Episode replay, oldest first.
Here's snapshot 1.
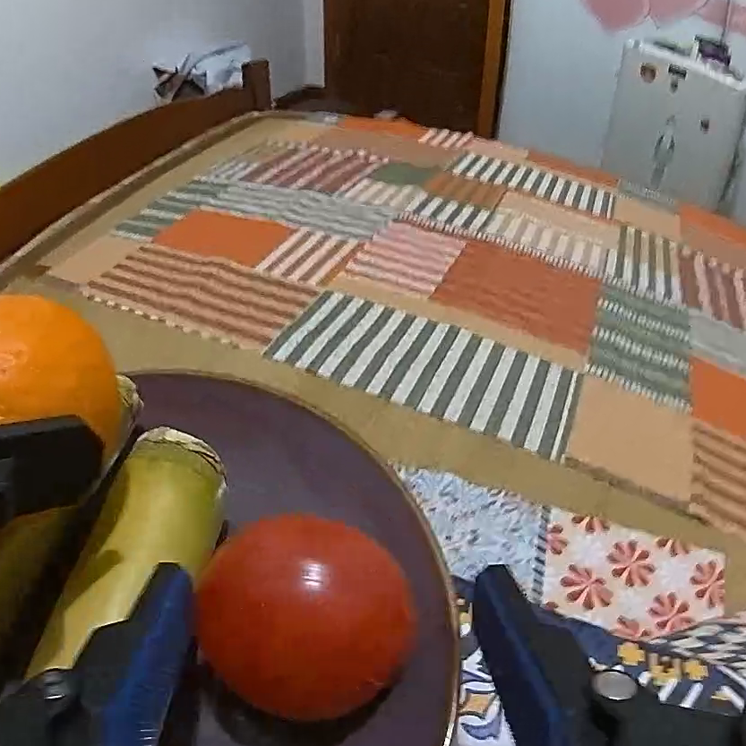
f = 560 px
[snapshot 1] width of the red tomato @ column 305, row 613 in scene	5 cm
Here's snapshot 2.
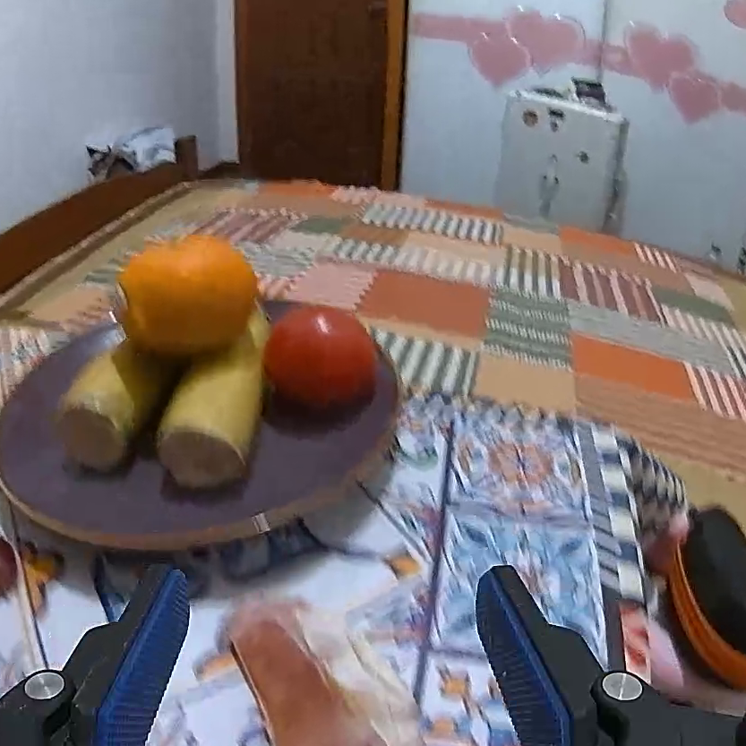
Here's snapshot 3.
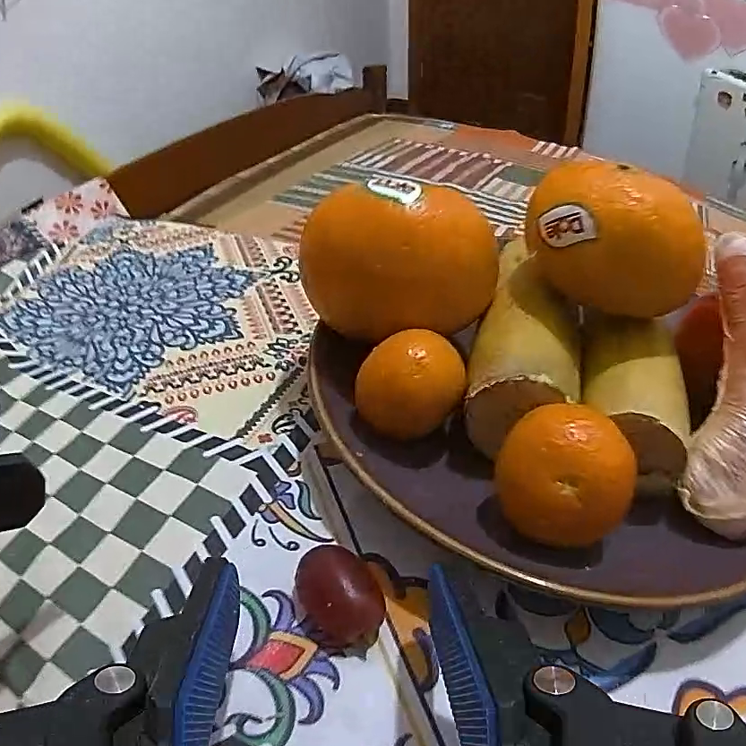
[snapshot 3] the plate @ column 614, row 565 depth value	13 cm
